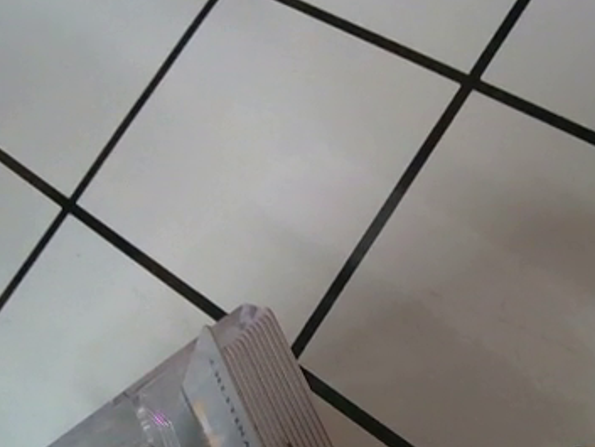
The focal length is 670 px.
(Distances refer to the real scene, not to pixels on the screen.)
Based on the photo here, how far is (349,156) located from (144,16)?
0.338 ft

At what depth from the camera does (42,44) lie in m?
0.266

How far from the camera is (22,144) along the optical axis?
0.830 feet

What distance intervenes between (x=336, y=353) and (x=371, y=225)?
39 millimetres

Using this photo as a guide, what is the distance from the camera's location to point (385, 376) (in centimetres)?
18.1

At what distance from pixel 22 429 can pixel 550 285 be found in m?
0.168

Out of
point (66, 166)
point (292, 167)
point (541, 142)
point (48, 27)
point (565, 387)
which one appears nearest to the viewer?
point (565, 387)

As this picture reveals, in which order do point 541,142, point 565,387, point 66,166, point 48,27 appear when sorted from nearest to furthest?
1. point 565,387
2. point 541,142
3. point 66,166
4. point 48,27

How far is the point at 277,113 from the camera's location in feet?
0.720

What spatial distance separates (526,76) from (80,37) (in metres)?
0.166

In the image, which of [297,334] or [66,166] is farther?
[66,166]

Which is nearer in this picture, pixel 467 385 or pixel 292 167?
pixel 467 385

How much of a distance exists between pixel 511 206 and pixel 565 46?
0.171ft

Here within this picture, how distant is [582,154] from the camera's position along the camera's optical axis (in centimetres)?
18.1

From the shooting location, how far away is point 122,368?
0.210 m

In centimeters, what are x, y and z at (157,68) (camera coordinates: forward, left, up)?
(24.3, 4.9, 5.5)

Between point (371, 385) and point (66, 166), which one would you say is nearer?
point (371, 385)

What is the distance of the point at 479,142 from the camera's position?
193 mm

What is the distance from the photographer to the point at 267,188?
0.696ft

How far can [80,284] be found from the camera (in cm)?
22.5

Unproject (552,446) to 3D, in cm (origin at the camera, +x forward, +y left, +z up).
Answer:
(16.2, -6.4, -5.6)

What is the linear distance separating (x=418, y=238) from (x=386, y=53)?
63 millimetres

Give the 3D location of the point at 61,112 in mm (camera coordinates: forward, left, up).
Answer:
(251, 86, 41)
